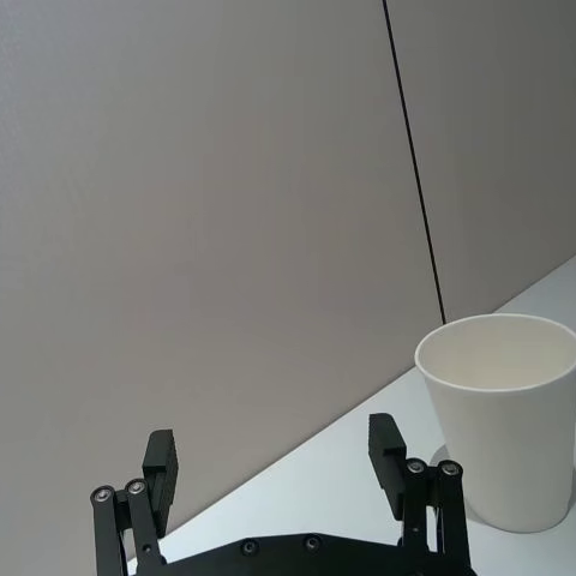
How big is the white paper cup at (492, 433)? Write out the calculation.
Physical size ~ 13.0 cm
Edge pixels: (486, 519), (502, 314)
Apparent size = sqrt((502 - 486)**2 + (519 - 314)**2) = 206 px
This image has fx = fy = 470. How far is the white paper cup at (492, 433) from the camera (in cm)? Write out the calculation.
Depth = focal length * physical size / apparent size = 470 * 13.0 / 206 = 29.7 cm
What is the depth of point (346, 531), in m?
0.329
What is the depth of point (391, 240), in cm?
44.9
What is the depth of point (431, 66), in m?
0.448
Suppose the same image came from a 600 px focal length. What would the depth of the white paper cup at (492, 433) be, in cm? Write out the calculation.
Depth = focal length * physical size / apparent size = 600 * 13.0 / 206 = 37.9 cm
